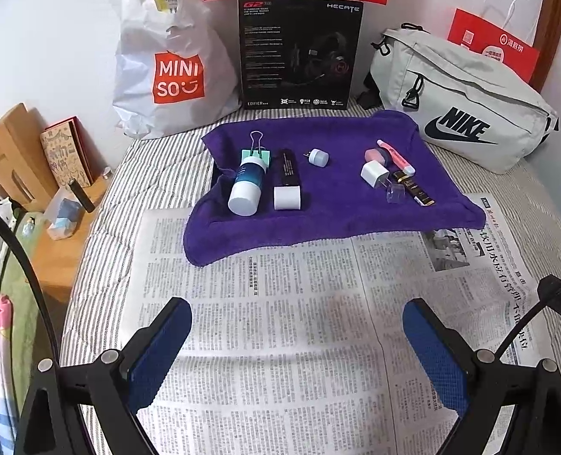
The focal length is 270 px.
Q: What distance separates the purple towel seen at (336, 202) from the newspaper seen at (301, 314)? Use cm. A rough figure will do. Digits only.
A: 15
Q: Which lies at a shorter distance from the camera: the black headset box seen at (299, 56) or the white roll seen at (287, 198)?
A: white roll
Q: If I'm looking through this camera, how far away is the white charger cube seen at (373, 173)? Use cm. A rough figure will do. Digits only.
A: 34
